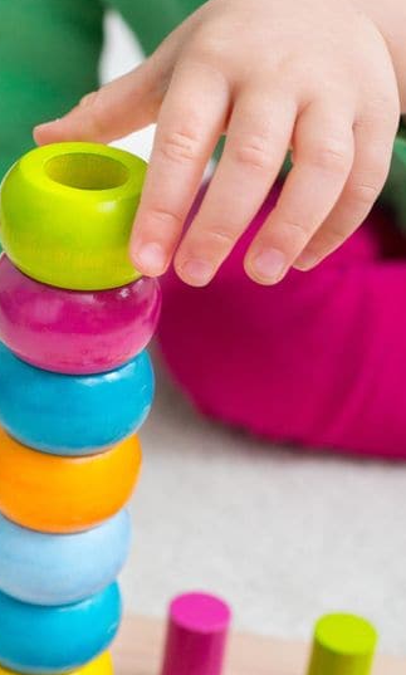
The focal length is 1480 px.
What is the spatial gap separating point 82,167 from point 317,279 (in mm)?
400

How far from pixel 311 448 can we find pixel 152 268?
46 cm

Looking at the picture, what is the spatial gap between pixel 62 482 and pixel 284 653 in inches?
8.4

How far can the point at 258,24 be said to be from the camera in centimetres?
48

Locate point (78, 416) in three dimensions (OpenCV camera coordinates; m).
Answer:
(-0.04, 0.03, 0.49)

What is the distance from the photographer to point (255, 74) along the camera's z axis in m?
0.47

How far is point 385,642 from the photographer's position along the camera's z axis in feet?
2.44

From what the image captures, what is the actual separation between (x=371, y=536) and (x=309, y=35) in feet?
1.32

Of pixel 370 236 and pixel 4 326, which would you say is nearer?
pixel 4 326

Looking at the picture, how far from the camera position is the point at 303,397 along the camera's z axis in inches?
34.4

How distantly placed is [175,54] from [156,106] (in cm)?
2

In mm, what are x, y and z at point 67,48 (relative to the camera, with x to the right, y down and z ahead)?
(-87, -185, 954)

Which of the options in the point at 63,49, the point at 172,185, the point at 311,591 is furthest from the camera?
the point at 63,49

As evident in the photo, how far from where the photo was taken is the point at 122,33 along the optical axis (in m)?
1.51

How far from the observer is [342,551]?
81 cm

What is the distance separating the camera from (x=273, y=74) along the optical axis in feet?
1.54

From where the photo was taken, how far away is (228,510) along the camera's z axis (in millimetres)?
833

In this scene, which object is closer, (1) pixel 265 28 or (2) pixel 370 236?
(1) pixel 265 28

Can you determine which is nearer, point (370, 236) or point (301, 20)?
point (301, 20)

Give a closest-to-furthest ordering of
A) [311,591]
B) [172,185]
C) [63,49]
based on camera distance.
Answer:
[172,185]
[311,591]
[63,49]

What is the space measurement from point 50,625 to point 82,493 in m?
0.06

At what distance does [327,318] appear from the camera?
2.88 ft

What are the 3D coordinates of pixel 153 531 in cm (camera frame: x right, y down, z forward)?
(-3, 11, 81)
